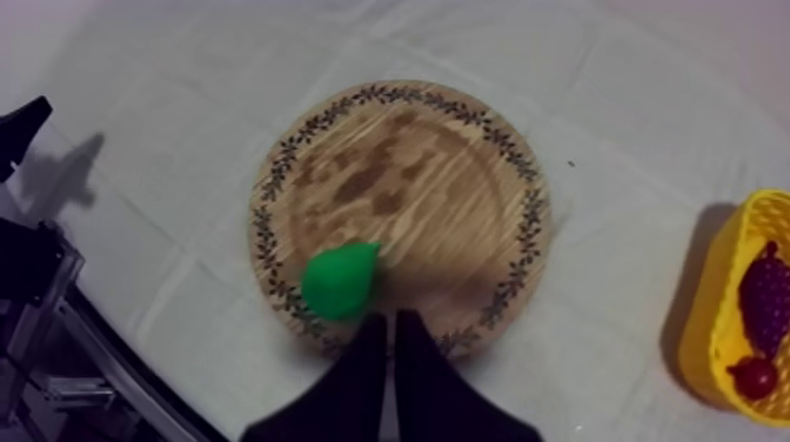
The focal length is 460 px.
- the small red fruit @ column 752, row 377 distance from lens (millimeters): 362
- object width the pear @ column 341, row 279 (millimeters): 58
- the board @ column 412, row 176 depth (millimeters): 464
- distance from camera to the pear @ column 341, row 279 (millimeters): 382
